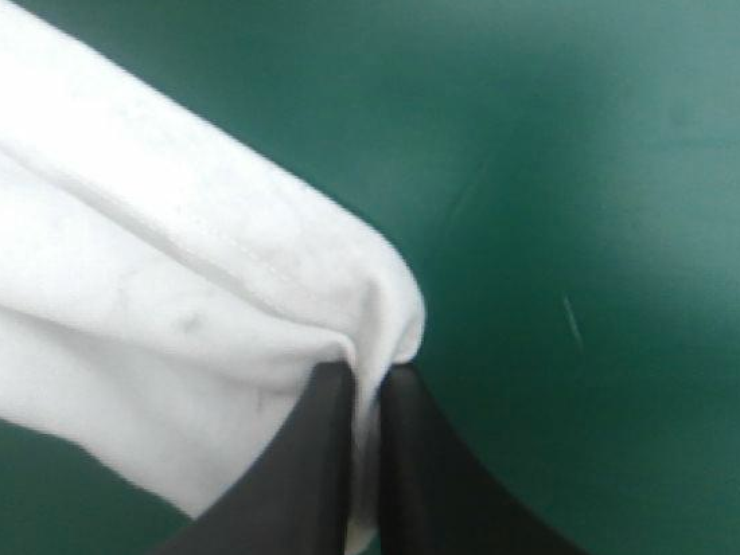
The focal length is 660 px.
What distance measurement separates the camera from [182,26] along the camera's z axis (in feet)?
0.359

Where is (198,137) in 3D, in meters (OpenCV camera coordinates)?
(-0.030, -0.024, 0.114)

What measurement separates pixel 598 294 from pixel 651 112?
0.030 meters

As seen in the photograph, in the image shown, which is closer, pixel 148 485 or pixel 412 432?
pixel 412 432

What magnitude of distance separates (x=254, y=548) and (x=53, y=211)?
0.079 m

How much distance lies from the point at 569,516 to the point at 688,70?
7.7 centimetres

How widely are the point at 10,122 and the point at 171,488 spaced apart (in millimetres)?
75

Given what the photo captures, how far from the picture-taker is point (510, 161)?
0.105m

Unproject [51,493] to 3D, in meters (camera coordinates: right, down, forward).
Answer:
(-0.068, 0.046, 0.144)

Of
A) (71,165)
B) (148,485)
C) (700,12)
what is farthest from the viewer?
(148,485)

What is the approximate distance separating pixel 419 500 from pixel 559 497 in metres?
0.052

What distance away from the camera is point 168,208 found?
115mm

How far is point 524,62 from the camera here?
100 mm

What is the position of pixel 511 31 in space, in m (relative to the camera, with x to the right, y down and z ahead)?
(0.021, -0.037, 0.099)

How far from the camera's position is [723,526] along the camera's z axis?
11.6cm

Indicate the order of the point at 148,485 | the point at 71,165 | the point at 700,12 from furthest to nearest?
1. the point at 148,485
2. the point at 71,165
3. the point at 700,12

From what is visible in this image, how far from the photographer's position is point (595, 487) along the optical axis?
119 mm

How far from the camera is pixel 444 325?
0.380 feet

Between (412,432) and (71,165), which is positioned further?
(71,165)

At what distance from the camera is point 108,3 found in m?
0.111

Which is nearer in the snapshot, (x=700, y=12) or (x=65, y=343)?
(x=700, y=12)

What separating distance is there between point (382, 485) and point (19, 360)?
0.246ft

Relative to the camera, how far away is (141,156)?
0.114 m
